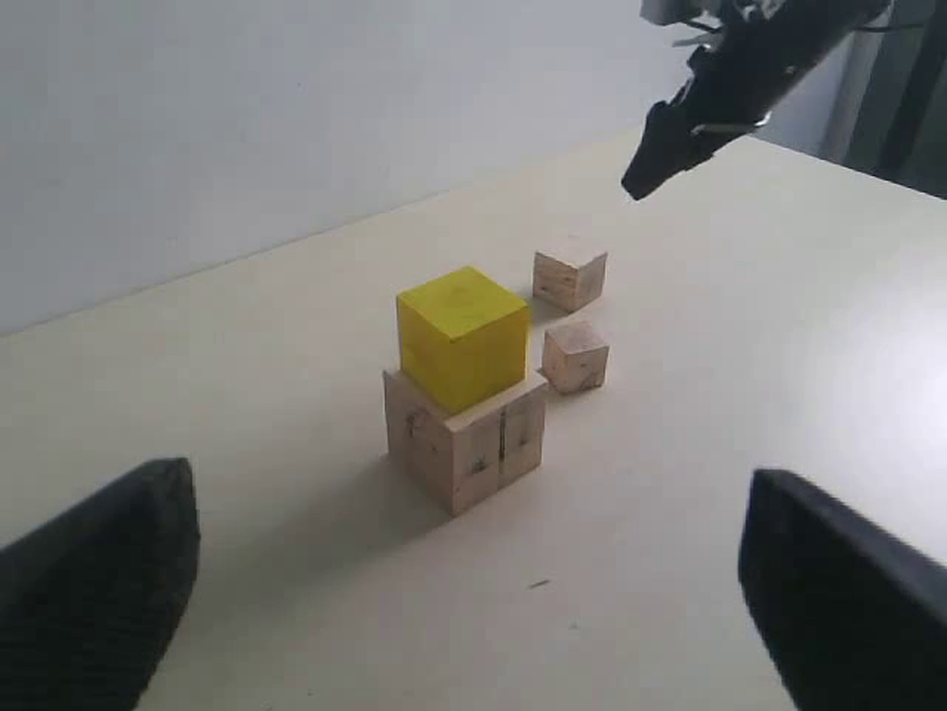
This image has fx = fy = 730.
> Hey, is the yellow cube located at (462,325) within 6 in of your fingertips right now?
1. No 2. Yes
1
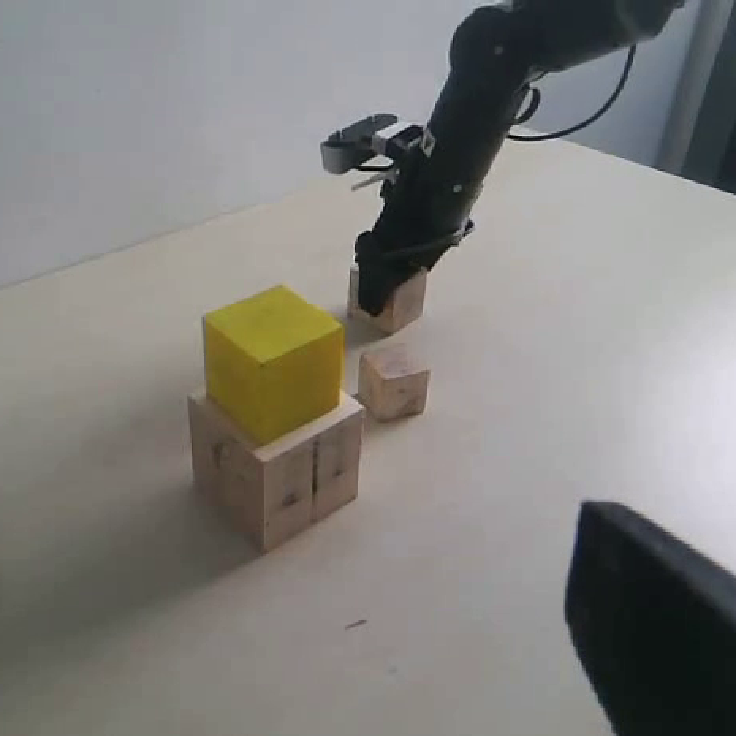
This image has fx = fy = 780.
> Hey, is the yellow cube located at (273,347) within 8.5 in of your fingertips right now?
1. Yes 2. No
2
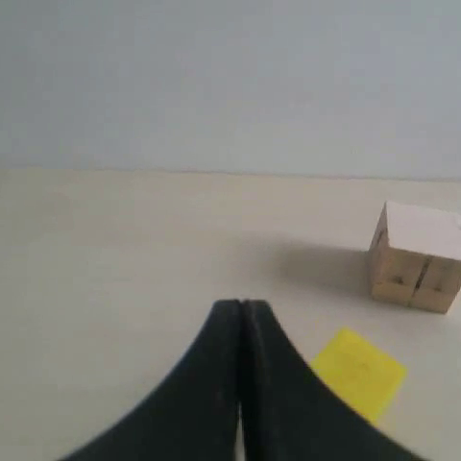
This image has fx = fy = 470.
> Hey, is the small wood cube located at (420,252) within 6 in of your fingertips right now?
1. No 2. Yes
1
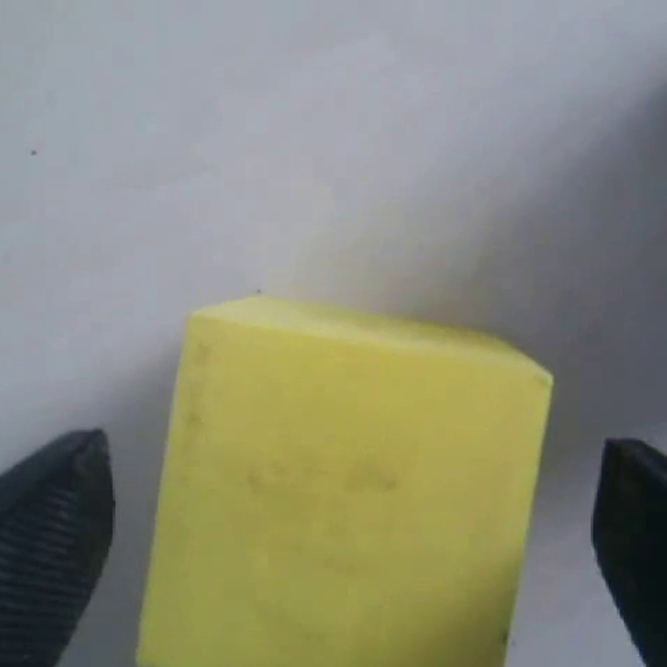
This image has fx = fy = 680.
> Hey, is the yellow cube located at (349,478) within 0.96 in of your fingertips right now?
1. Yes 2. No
1
